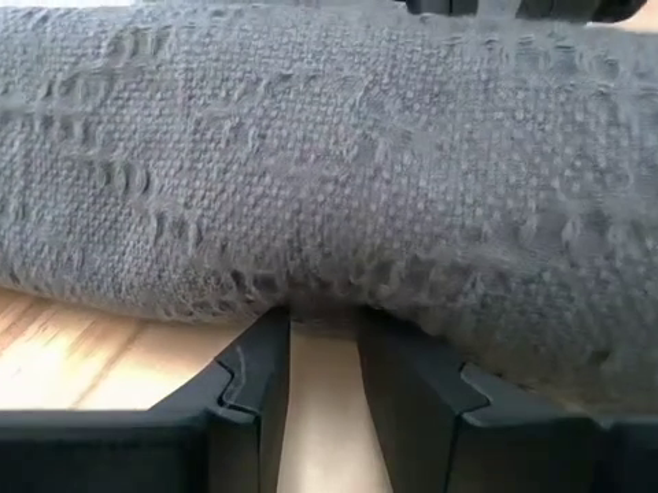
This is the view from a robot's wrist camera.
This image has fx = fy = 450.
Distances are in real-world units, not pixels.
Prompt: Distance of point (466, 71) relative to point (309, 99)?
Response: About 33mm.

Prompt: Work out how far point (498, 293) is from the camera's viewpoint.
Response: About 89mm.

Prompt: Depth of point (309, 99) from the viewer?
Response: About 95mm.

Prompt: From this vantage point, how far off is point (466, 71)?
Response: About 93mm.

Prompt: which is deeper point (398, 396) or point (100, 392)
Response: Point (100, 392).

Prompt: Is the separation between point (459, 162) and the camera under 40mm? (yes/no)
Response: No.

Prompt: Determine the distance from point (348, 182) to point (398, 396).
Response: About 42mm.

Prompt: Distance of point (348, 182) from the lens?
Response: About 91mm.

